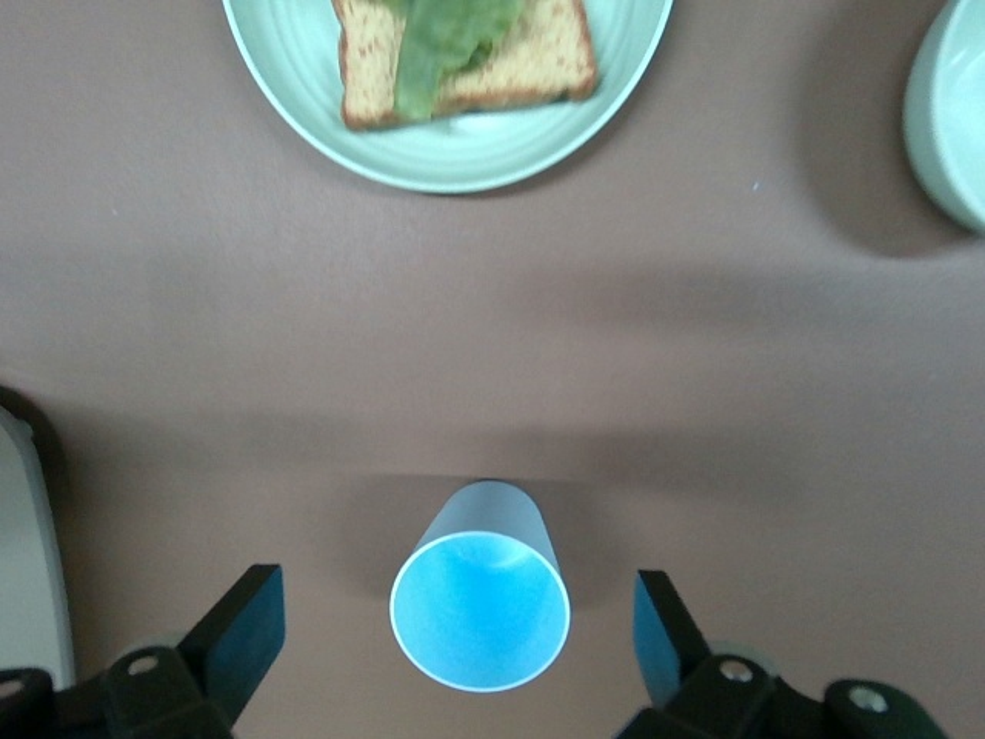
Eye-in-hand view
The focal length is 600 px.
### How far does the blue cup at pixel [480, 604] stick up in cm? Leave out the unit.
7.9

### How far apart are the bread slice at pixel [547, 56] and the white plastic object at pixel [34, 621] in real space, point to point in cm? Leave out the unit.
38.9

